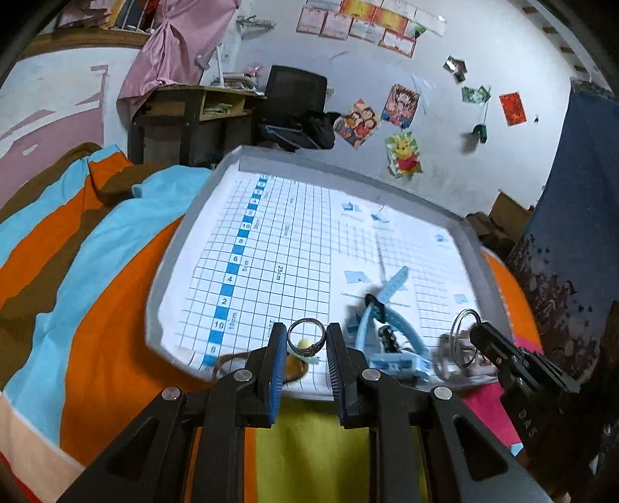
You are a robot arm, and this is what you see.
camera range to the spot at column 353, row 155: 1794 mm
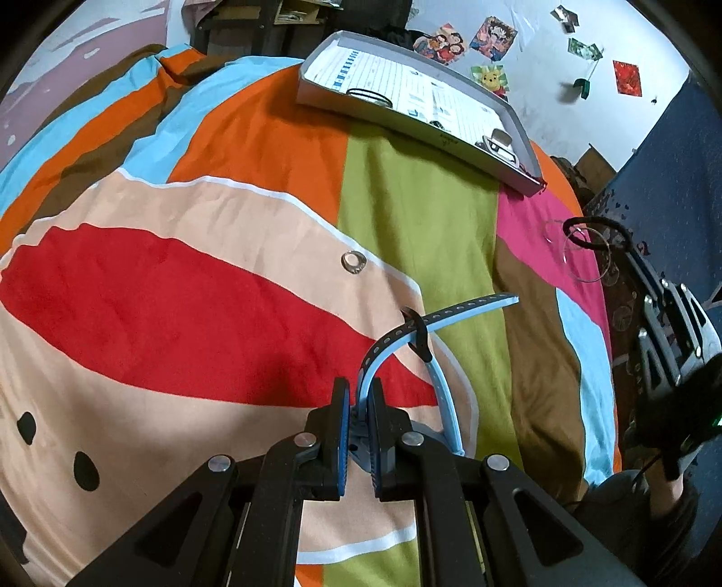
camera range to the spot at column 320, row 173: 248 mm
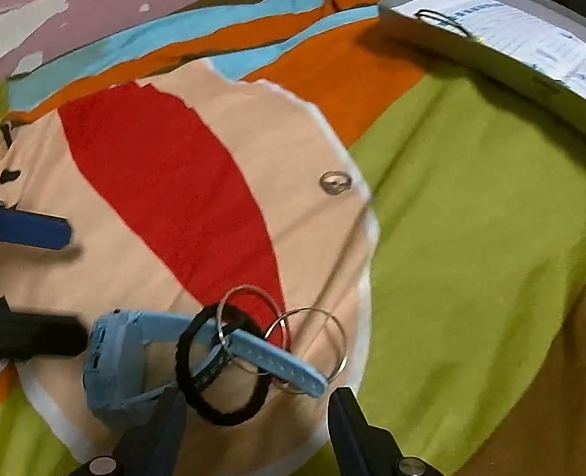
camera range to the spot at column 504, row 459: 123 mm
